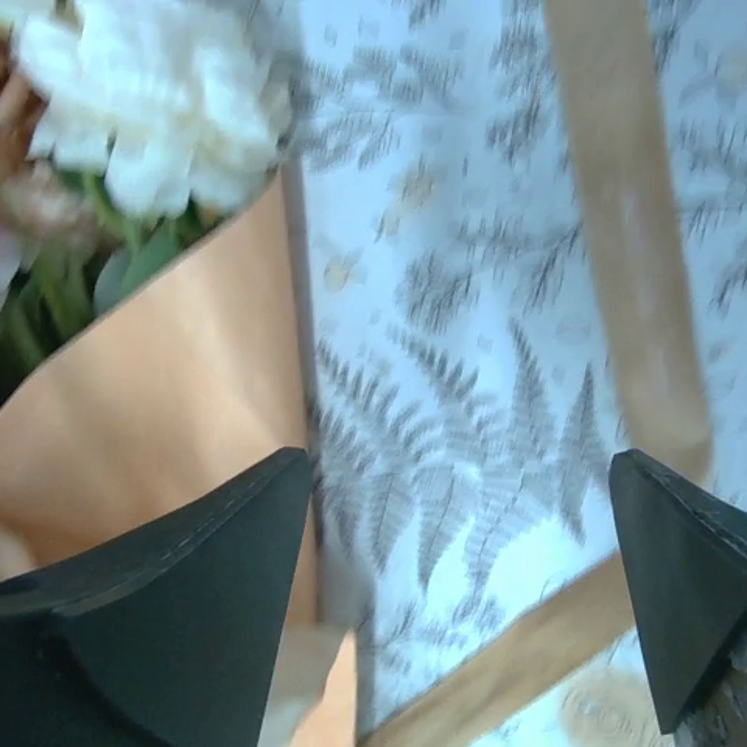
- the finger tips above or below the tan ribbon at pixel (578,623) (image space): above
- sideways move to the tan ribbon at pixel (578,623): 4.2 cm right
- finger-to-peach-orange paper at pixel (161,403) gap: 11.0 cm
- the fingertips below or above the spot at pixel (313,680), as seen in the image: above
